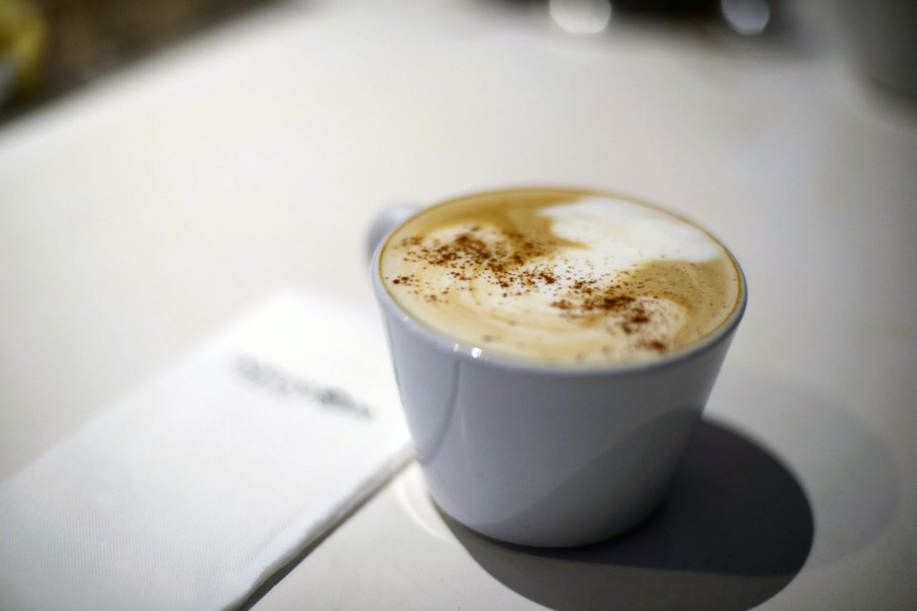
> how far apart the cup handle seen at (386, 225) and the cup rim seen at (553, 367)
about 9.4 centimetres
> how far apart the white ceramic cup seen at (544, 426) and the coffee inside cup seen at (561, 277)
about 4.6 centimetres
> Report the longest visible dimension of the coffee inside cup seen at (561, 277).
about 9.2 centimetres
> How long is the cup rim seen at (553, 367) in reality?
about 8.3 centimetres
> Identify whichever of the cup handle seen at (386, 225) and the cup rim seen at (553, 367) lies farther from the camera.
the cup handle
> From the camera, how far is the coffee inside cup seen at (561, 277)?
about 27.3 centimetres
